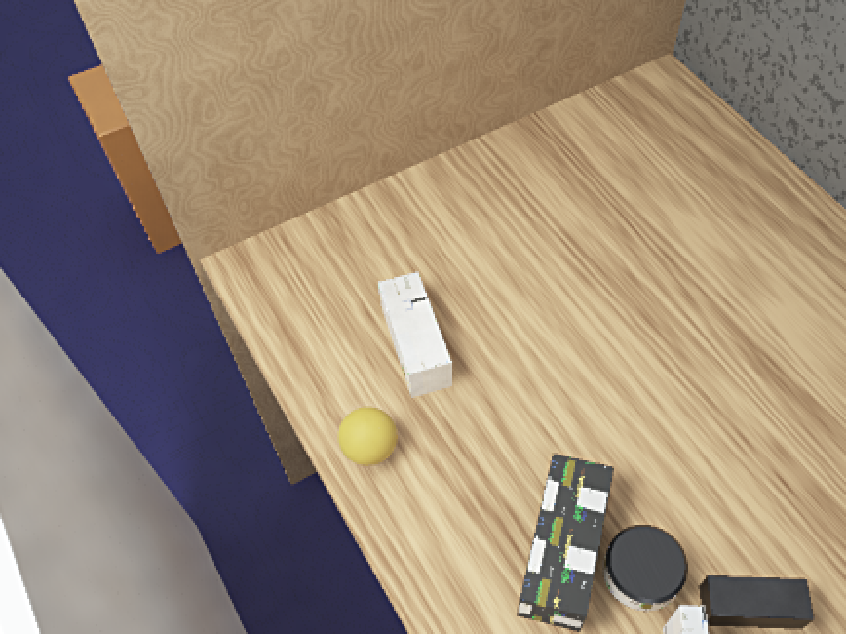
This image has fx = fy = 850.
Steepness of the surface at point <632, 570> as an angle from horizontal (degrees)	0
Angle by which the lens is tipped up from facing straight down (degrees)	35
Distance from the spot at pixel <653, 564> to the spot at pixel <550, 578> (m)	0.116
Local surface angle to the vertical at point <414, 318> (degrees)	90
